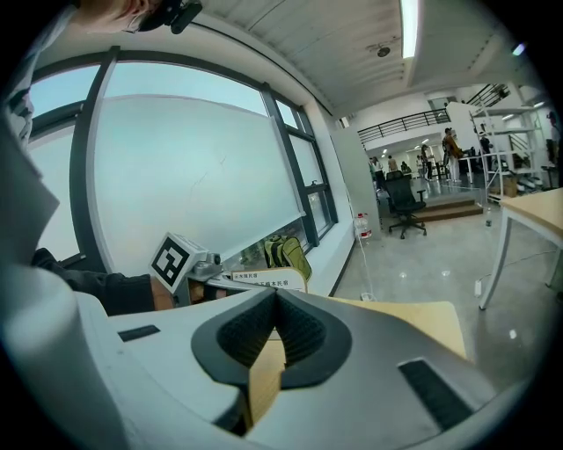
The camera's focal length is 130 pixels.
Query: Compared to the surface at (294, 215), how much farther from the lens is the surface at (382, 212) (feet)? Reply in plain English.
Result: The depth gap between the surface at (294, 215) and the farther surface at (382, 212) is 4.5 feet.
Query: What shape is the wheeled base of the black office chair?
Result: It is star-shaped, with legs spreading out from the centre.
Query: Work out whether the spot at (273, 278) or the surface at (315, 209) is the more distant one. Reply in plain English.
Result: Seen from the camera, of the spot at (273, 278) and the surface at (315, 209) the further one is the surface at (315, 209).
Query: Give me the difference in range between the surface at (350, 196) and the surface at (234, 177), the first being farther. Measure in feet. Reply in plain English.
Result: Measured from the camera, the surface at (350, 196) sits behind the surface at (234, 177) by 3.2 feet.
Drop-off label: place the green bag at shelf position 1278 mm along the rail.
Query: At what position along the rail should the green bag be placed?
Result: 1278 mm
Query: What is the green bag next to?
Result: The green bag is next to the window.
Query: Find the distance between the black-and-white marker cube at (171, 261) and the camera. Measure in feet. Reply in plain English.
Result: The black-and-white marker cube at (171, 261) has a depth from the camera of 0.5 feet.
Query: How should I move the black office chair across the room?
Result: Hold it by the backrest and roll it slowly on its wheels, steering clear of the step behind it.
